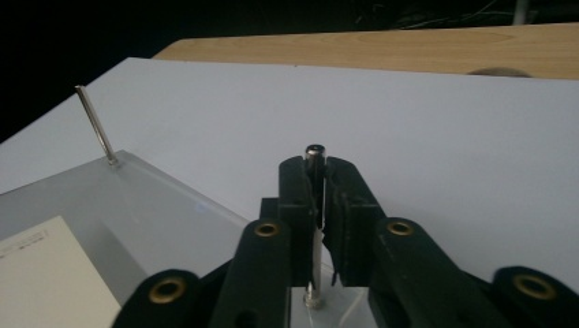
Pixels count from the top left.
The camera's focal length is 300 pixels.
[INFO] larger camera distance point <251, 82> or the upright metal pin at <314, 159>: Point <251, 82>
[INFO] point <387, 198> distance from the upright metal pin at <314, 159>: 7 centimetres
[INFO] line length point <251, 82> to point <358, 114>: 13 centimetres
